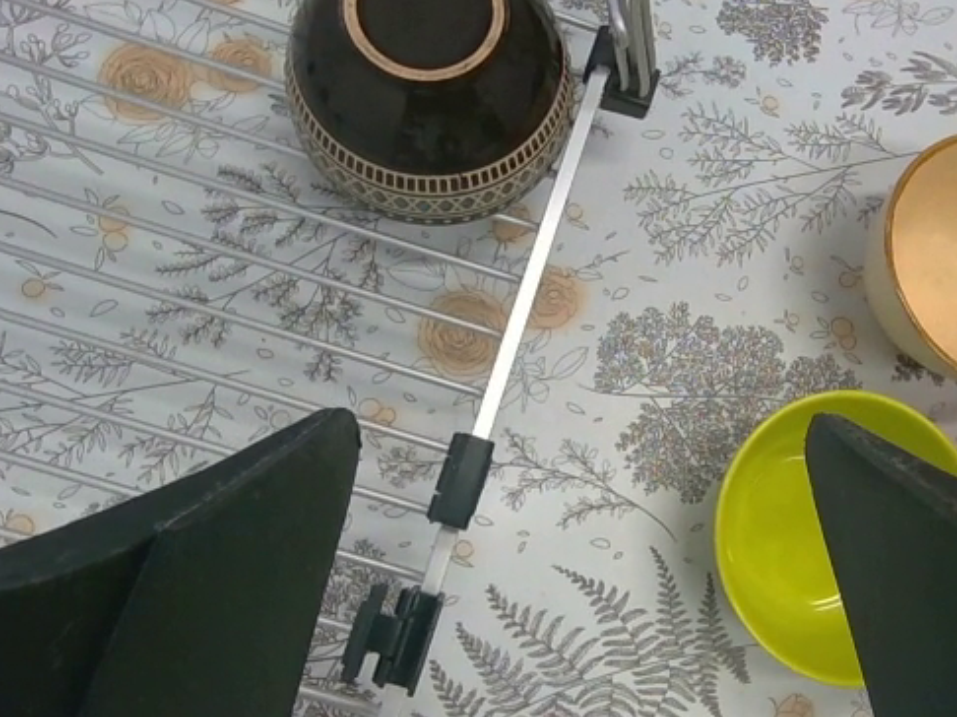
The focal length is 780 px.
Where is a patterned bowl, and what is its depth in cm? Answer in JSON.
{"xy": [430, 79], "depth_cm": 25.1}
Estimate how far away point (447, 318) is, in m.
0.338
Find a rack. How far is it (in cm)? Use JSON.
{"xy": [127, 184], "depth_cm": 33.2}
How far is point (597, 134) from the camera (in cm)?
36.8
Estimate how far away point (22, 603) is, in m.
0.065
